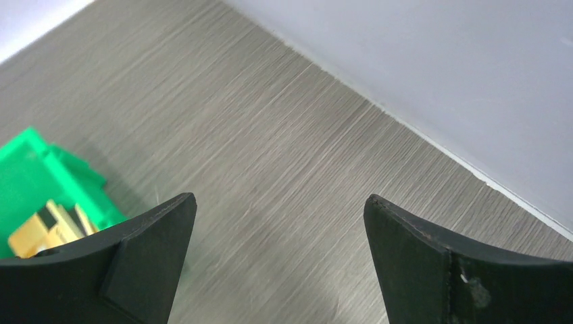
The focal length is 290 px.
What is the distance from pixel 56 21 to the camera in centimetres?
41.7

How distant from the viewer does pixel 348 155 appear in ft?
1.006

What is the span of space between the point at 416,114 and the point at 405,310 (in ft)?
0.857

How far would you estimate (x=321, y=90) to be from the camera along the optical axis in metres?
0.341

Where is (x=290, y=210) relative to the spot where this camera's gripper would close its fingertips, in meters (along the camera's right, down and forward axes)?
(0.011, 0.026, 0.139)

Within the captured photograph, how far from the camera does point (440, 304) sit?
0.258 ft

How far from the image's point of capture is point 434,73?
0.282 metres

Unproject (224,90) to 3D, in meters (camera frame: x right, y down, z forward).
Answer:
(-0.070, -0.091, 0.350)

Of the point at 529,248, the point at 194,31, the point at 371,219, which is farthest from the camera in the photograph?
the point at 194,31

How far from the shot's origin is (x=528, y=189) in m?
0.278

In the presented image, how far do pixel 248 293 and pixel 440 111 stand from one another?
0.263 m

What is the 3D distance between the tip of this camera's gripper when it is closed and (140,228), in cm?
6.9

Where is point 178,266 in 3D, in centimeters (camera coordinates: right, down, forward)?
(-4.6, 4.4, 12.8)

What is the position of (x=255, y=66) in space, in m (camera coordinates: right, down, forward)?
(-0.034, -0.123, 0.361)

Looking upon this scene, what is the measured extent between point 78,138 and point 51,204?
94 millimetres

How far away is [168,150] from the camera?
0.323 metres

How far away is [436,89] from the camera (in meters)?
0.293

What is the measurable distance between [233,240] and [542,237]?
28.5cm

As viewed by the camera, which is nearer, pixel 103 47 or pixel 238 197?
pixel 238 197

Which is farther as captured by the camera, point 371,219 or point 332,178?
point 332,178

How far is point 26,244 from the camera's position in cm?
26.1

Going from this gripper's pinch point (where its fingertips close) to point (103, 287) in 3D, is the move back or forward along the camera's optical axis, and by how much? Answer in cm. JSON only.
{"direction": "back", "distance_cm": 7.4}

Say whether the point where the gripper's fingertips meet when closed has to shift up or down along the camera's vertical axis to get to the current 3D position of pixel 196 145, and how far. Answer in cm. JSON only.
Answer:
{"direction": "up", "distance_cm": 4.0}

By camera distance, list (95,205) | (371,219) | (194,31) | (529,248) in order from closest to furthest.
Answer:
1. (371,219)
2. (95,205)
3. (529,248)
4. (194,31)

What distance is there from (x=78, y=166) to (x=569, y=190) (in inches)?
17.40

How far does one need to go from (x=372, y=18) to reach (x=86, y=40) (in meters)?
0.378

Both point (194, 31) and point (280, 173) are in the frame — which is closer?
point (280, 173)
